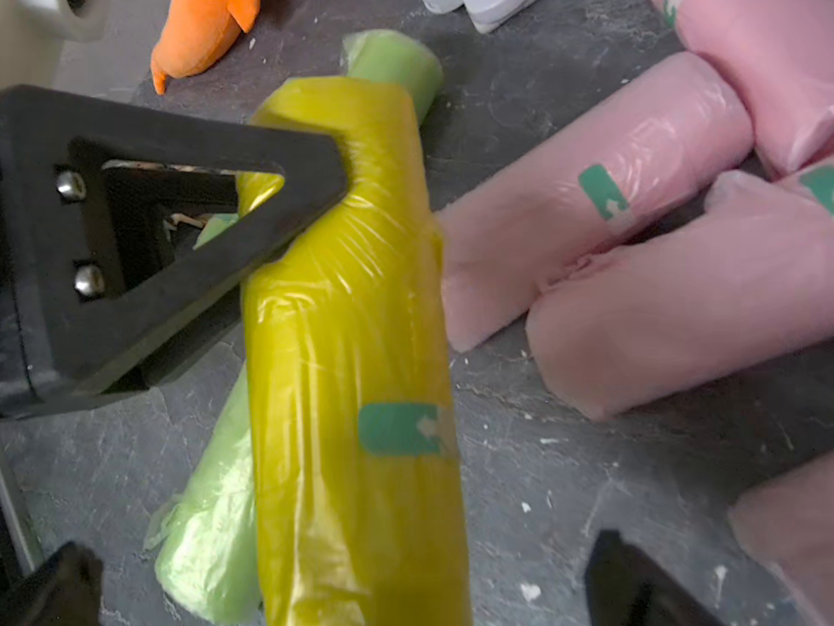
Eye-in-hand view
**Question:** Must the end effector translate rightward to align with the pink roll located at [650, 146]? (yes/no)
**Answer:** Yes

**Question:** I need the distance from the fingertips to the yellow roll located at [361, 511].
**Answer:** About 0.025 m

**Question:** How far is the teal sticker located at [400, 429] laterally from where the fingertips are?
**Answer:** 0.009 m to the right

